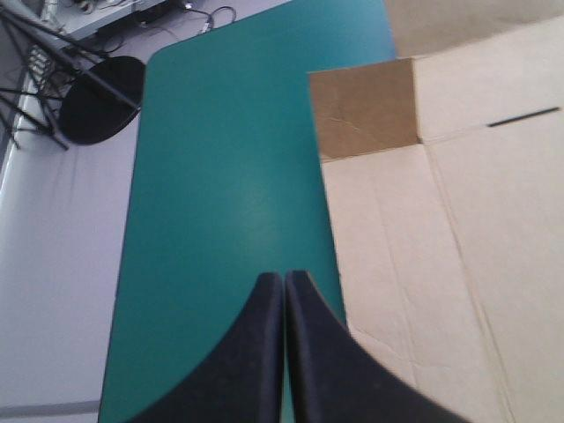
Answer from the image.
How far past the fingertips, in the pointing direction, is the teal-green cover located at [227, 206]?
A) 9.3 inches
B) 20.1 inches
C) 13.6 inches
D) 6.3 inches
C)
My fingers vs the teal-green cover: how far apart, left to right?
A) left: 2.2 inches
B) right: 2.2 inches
A)
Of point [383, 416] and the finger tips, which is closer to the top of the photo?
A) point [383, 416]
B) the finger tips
B)
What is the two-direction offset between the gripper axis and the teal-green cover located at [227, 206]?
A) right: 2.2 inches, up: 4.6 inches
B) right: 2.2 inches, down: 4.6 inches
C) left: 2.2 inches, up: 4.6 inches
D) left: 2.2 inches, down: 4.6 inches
D)
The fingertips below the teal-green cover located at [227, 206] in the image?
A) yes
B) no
A)
